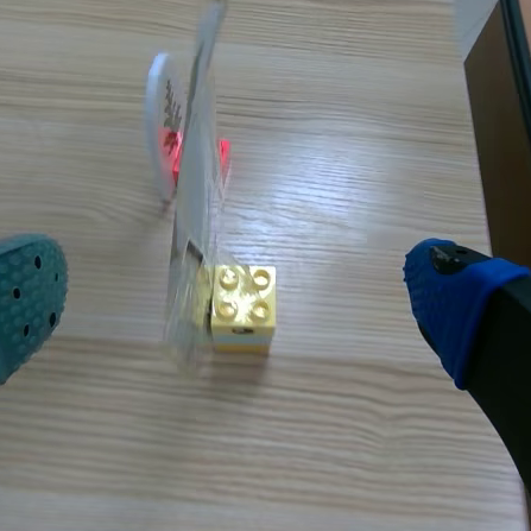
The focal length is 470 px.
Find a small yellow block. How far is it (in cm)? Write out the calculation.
Location: (244, 317)
Edge pixels: (212, 308), (275, 310)
Apparent size = sqrt((275 - 212)^2 + (310 - 308)^2) = 63 px
Real size ≈ 3.3 cm
Depth = focal length * real size / apparent size = 470 * 3.3 / 63 = 24.6 cm
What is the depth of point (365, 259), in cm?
31.9
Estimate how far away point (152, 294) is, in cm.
29.7
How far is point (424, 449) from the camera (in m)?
0.27
